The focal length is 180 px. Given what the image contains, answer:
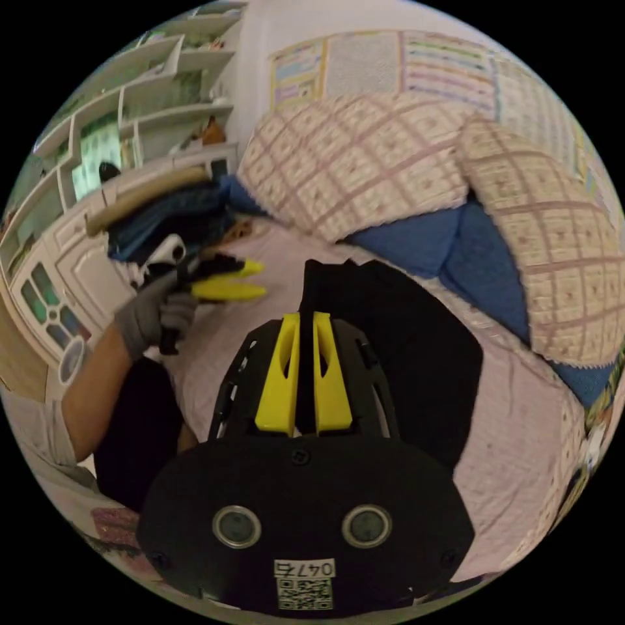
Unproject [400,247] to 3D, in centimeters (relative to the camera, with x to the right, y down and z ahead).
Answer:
(37.3, -31.6, 72.7)

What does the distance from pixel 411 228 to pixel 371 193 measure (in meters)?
0.227

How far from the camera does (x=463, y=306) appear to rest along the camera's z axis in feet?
2.151

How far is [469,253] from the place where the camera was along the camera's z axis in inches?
22.67

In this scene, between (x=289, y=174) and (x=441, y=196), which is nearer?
(x=441, y=196)

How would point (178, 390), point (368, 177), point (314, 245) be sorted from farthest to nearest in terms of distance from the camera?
point (314, 245)
point (368, 177)
point (178, 390)

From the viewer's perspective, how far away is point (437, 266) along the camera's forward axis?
0.711 metres

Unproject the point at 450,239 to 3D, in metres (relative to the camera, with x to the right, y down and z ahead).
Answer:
(0.583, -0.339, 0.622)

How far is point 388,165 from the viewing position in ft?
1.887

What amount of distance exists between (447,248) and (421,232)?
0.143m

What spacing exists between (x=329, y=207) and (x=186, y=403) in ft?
3.118

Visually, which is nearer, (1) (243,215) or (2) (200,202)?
(2) (200,202)

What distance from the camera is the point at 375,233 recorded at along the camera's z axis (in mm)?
743

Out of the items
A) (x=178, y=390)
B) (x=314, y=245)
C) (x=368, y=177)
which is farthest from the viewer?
(x=314, y=245)

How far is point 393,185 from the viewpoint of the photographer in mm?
604

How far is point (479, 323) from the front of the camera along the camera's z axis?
23.41 inches

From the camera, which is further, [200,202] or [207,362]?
[200,202]

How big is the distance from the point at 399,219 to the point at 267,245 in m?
0.642

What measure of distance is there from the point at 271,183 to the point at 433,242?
3.043ft

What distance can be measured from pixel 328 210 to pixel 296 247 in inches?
9.45

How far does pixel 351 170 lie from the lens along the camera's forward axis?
65.8 centimetres

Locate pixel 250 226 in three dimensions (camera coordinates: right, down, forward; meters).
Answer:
(-0.398, -0.564, 1.004)

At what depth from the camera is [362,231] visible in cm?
76.7
